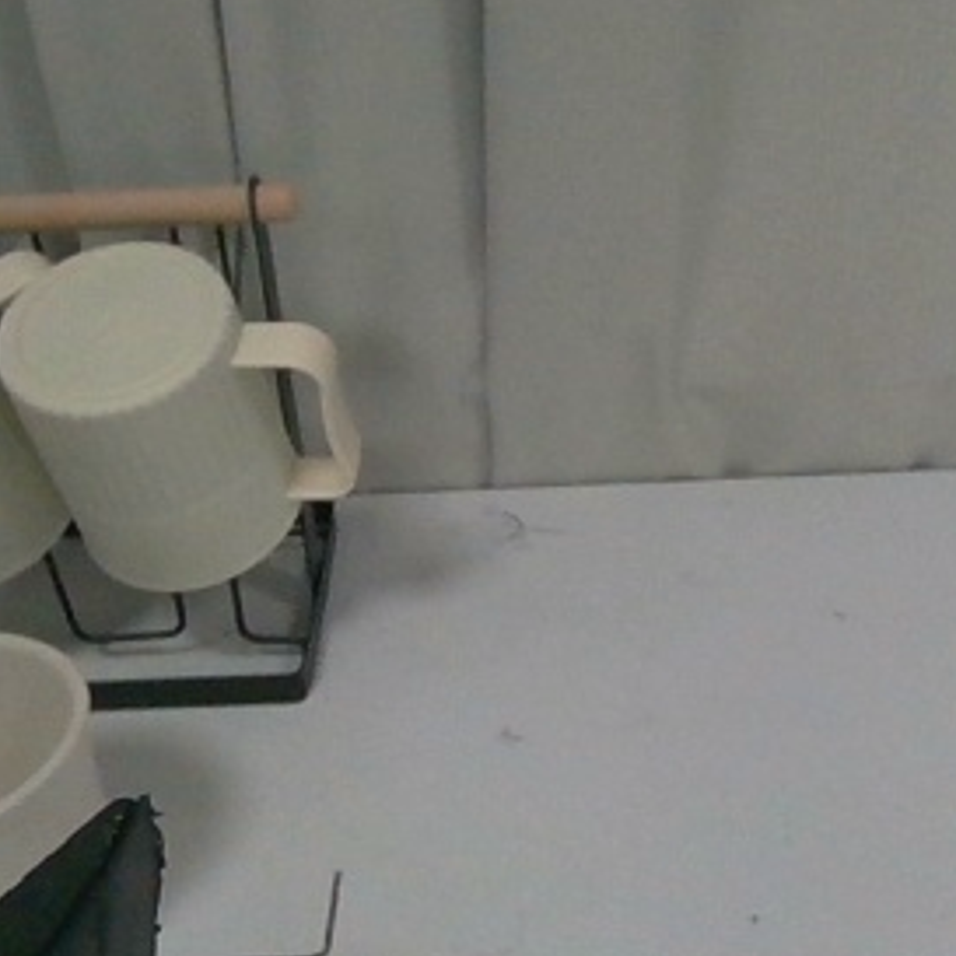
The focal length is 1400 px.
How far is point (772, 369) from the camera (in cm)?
61.8
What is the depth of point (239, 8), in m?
0.491
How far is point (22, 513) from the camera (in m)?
0.472
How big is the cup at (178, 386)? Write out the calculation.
Actual size ≈ 11.7 cm
Edge pixels: (109, 247), (263, 554)
Apparent size = sqrt((263 - 109)^2 + (554 - 247)^2) = 343 px
